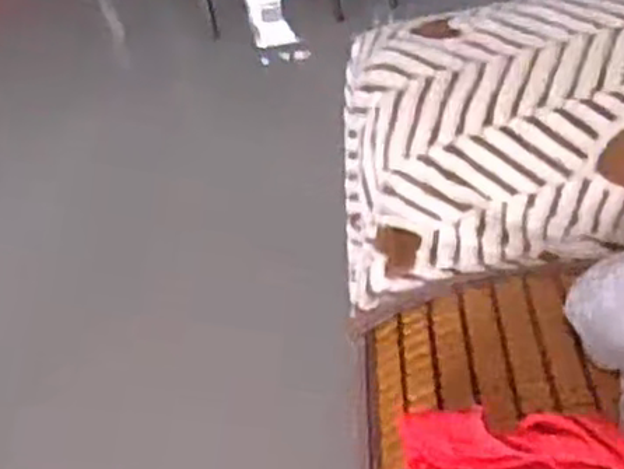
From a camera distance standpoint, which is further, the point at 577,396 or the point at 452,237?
the point at 452,237

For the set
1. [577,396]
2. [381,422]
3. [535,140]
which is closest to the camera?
[577,396]

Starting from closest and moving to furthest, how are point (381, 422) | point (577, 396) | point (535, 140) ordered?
point (577, 396)
point (381, 422)
point (535, 140)

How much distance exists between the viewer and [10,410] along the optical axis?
213.0 centimetres

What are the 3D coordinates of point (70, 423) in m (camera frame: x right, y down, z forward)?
(-0.539, 0.427, 2.096)

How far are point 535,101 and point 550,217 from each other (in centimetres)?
12.4

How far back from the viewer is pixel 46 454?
212.8 centimetres

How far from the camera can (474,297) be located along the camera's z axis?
876 millimetres

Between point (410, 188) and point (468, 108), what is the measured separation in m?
0.10

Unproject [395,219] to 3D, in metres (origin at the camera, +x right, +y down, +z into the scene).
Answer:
(0.090, -0.017, 0.951)

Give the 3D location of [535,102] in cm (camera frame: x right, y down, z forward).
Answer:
(23.4, -13.8, 90.9)

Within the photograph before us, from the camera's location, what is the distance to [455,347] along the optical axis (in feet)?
2.73

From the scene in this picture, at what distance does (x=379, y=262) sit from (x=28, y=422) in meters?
1.35

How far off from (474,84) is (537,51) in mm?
83

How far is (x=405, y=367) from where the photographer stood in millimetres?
849

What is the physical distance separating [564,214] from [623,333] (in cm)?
19.8

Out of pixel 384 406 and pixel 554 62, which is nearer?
pixel 384 406

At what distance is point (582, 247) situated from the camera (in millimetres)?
920

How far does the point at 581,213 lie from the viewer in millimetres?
909

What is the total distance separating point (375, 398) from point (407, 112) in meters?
0.30

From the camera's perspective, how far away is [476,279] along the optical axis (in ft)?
3.01

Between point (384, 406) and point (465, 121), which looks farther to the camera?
point (465, 121)

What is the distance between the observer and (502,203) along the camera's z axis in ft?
3.01
